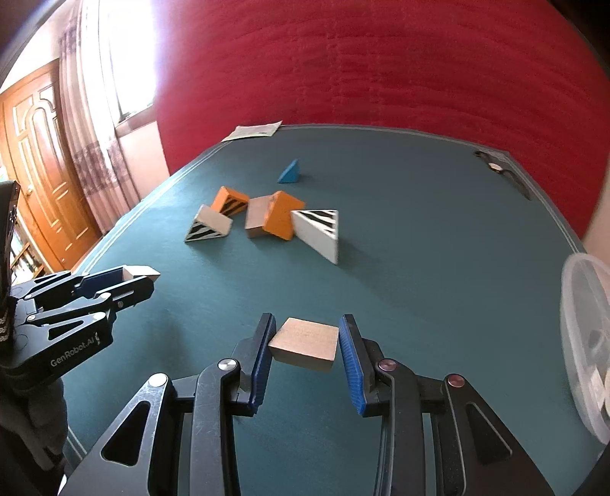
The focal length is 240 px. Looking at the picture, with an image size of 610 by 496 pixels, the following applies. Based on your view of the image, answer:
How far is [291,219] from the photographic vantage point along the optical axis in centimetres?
22.8

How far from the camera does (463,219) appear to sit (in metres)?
0.228

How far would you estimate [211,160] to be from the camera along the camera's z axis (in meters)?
0.442

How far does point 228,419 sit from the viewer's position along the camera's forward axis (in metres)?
0.056

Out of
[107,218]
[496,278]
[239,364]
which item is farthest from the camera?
[107,218]

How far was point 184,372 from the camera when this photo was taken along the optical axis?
0.141 metres

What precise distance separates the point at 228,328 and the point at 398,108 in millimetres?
599

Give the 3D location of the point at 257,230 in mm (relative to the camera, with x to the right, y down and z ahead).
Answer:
(-48, -28, 233)

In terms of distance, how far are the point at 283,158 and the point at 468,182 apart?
31.8 cm

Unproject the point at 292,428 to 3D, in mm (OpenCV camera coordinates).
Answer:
(-8, 99, 113)

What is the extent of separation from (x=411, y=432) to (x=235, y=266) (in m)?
0.195

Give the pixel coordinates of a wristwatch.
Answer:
[500, 170]

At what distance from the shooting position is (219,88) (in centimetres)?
56.1

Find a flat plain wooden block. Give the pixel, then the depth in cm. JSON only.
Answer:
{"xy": [305, 343], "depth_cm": 10.5}

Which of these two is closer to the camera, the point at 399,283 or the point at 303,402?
the point at 303,402

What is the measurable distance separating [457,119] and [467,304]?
1.743 feet

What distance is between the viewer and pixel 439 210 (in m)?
0.245

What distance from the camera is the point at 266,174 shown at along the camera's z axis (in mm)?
348

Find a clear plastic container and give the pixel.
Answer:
(587, 343)

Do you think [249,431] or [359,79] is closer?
[249,431]
